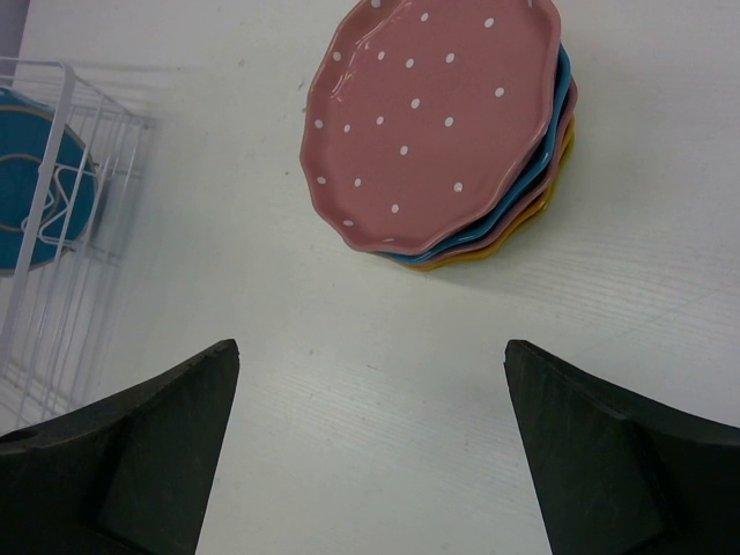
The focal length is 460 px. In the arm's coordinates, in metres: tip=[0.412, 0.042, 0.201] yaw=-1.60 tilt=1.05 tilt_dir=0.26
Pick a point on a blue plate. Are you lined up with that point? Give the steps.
Blue plate: pixel (479, 228)
Where the gripper would land if lowered vertically: (497, 346)
Gap right in the picture ≈ 0.008 m (measured parallel to the ground, though from here the point appears left of the landing spot)
Gap up in the picture ≈ 0.070 m
Picture right, in the arm's axes = (cos(yaw), sin(yaw)) = (cos(-1.60), sin(-1.60)) = (-0.029, -1.000)
Picture up, in the arm's axes = (-sin(yaw), cos(yaw)) = (1.000, -0.029)
Move = gap right × picture right + gap up × picture up = 0.008 × (-0.029, -1.000) + 0.070 × (1.000, -0.029) = (0.070, -0.010) m
New position = tip + move = (0.412, 0.042) + (0.070, -0.010) = (0.482, 0.032) m
Distance to move = √(0.070² + (-0.010)²) = 0.071 m
Lined up (within 0.02 m)? 0.071 ≥ 0.02, so no
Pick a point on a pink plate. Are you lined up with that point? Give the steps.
Pink plate: pixel (430, 110)
Where the gripper would land if lowered vertically: (497, 346)
Gap right in the picture ≈ -0.018 m
Gap up in the picture ≈ 0.150 m
Picture right, in the arm's axes = (cos(yaw), sin(yaw)) = (cos(-1.60), sin(-1.60)) = (-0.029, -1.000)
Picture up, in the arm's axes = (-sin(yaw), cos(yaw)) = (1.000, -0.029)
Move = gap right × picture right + gap up × picture up = -0.018 × (-0.029, -1.000) + 0.150 × (1.000, -0.029) = (0.151, 0.014) m
New position = tip + move = (0.412, 0.042) + (0.151, 0.014) = (0.563, 0.056) m
Distance to move = √(0.151² + 0.014²) = 0.152 m
Lined up (within 0.02 m)? 0.152 ≥ 0.02, so no
